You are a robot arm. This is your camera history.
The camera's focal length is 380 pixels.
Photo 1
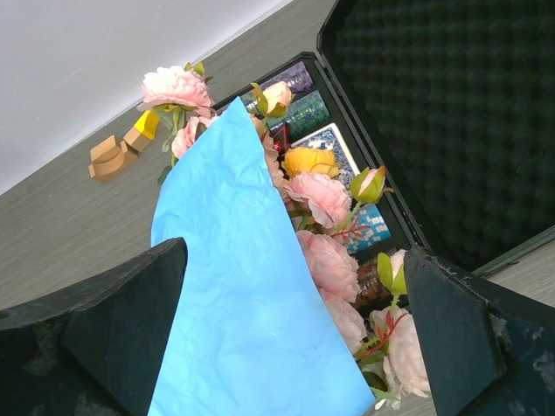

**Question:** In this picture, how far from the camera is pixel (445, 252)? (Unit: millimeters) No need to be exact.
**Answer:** 323

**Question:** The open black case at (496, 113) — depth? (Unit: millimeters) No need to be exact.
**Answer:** 291

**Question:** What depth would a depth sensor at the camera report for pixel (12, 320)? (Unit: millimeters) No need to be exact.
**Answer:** 74

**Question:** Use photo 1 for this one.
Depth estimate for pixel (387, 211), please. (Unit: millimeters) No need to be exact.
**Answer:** 355

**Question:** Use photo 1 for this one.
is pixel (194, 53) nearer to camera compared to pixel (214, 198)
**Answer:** No

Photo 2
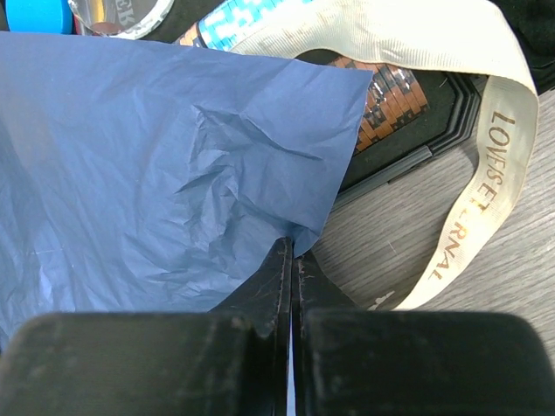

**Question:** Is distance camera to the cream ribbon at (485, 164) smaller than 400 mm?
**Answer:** Yes

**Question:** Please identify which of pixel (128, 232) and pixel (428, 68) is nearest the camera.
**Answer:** pixel (428, 68)

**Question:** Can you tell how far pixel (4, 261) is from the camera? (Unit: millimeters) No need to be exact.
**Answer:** 303

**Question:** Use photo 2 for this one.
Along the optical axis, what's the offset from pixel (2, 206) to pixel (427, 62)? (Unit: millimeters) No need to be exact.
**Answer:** -170

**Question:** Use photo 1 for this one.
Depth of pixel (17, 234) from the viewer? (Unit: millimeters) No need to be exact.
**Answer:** 670

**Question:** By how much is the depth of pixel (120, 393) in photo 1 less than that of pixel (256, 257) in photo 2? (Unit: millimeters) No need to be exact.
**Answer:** 60

